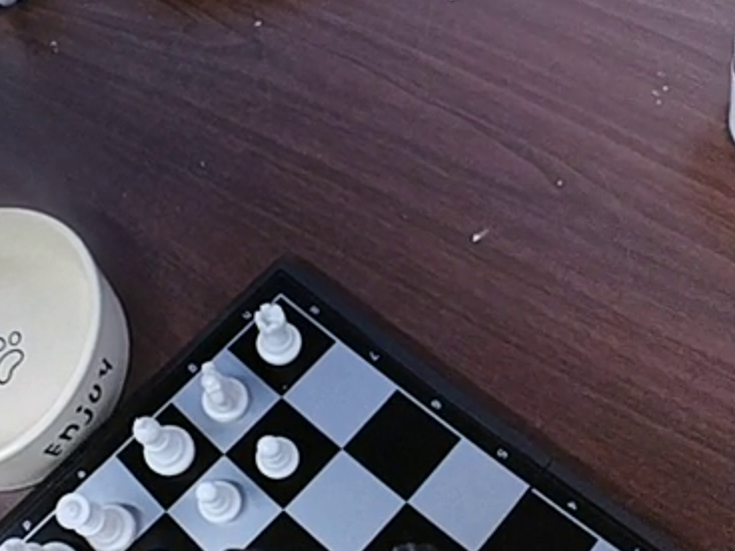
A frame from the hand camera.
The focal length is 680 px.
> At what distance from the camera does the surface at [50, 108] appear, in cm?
The surface at [50, 108] sits about 37 centimetres away.
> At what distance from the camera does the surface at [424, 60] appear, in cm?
The surface at [424, 60] sits about 37 centimetres away.
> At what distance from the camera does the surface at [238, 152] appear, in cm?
The surface at [238, 152] sits about 34 centimetres away.
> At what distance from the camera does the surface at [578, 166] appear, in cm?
The surface at [578, 166] sits about 33 centimetres away.
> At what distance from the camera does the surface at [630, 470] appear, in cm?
The surface at [630, 470] sits about 25 centimetres away.
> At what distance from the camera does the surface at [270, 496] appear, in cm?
The surface at [270, 496] sits about 24 centimetres away.
